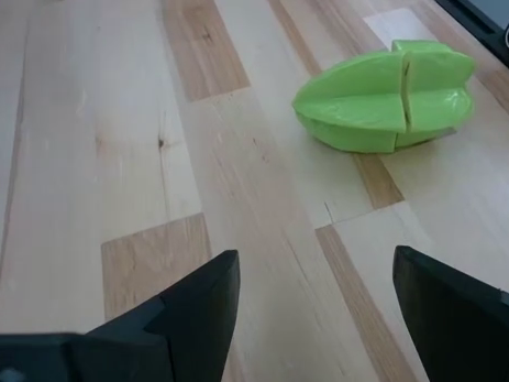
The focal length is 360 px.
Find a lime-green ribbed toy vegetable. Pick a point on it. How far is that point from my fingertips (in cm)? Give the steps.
Where the fingertips would meet: at (314, 264), depth ≈ 11.0 cm
Lime-green ribbed toy vegetable: at (384, 102), depth ≈ 15.4 cm
Forward = object depth - fingertip depth = 15.4 - 11.0 = 4.4 cm
Right of the fingertips ≈ 3.4 cm
Down from the fingertips ≈ -6.2 cm
Total distance = sqrt(forward^2 + right^2 + down^2) = sqrt(4.4^2 + 3.4^2 + (-6.2)^2) = 8.3 cm
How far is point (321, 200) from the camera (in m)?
0.166
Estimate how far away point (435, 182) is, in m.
0.169
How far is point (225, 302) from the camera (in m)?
0.089
